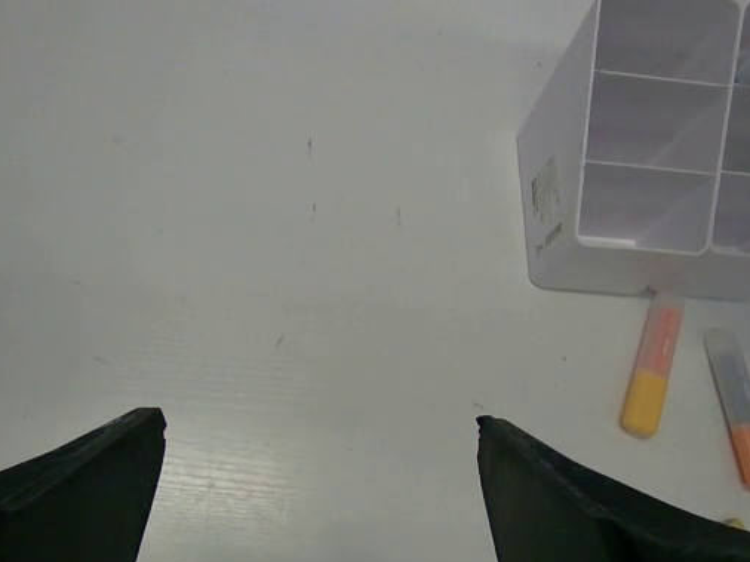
The camera is separated from the white containers located at 556,194 by 39.3 centimeters.
The span of the peach-and-yellow highlighter located at 651,372 from edge to edge is 2.5 centimeters.
distance from the grey-and-orange highlighter located at 741,408 to the white table located at 239,223 is roughly 38.4 centimeters
